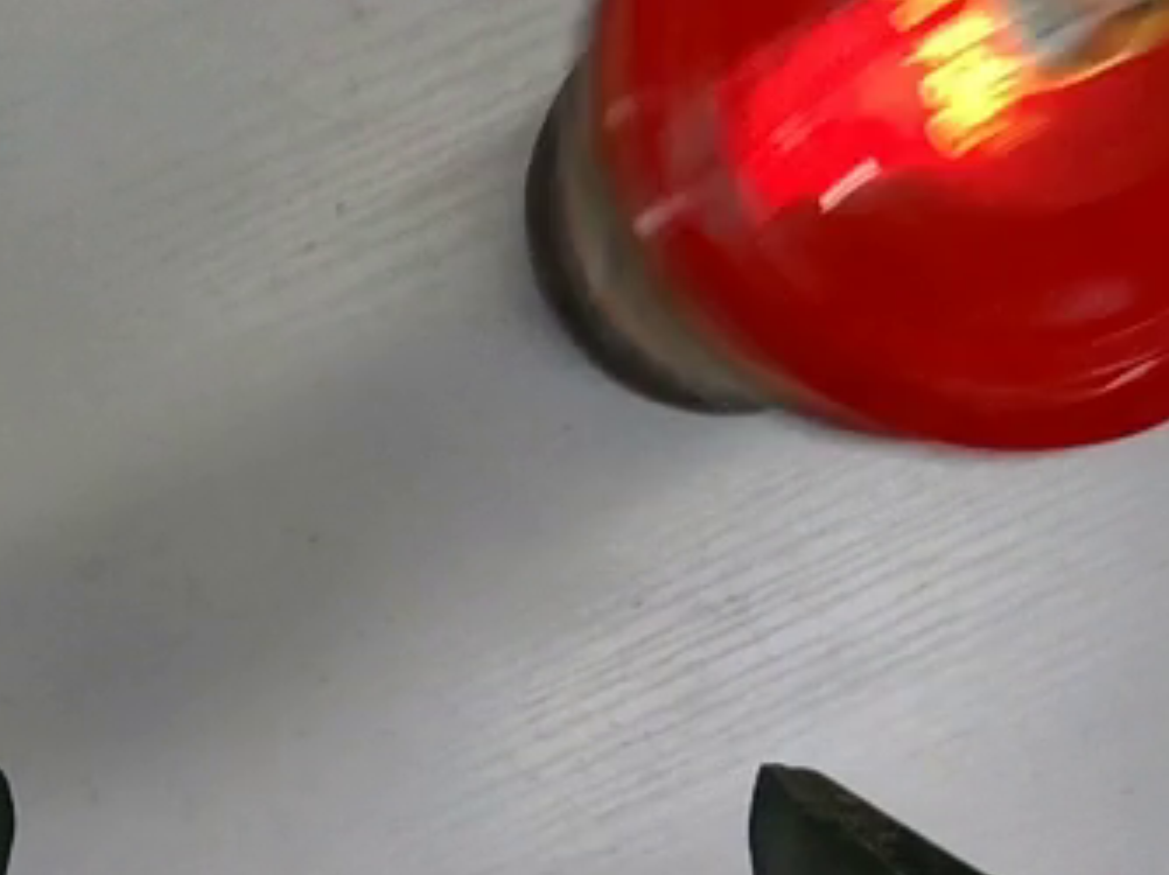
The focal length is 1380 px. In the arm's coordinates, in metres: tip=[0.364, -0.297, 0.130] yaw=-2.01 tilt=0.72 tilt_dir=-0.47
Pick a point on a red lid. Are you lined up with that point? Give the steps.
Red lid: pixel (1013, 92)
Spot straight below the gripper: (381, 636)
Gap right in the image: about 0.050 m
Gap up in the image: about 0.065 m
Image right, in the arm's axes = (cos(yaw), sin(yaw)) = (cos(-2.01), sin(-2.01)) = (-0.425, -0.905)
Image up, in the arm's axes = (-sin(yaw), cos(yaw)) = (0.905, -0.425)
Move = gap right * image right + gap up * image up = 0.050 * (-0.425, -0.905) + 0.065 * (0.905, -0.425) = (0.038, -0.073) m
New position = tip + move = (0.364, -0.297) + (0.038, -0.073) = (0.402, -0.370) m
Distance to move = sqrt(0.038^2 + (-0.073)^2) = 0.082 m
Lined up (within 0.02 m)? 0.082 >= 0.02, so no
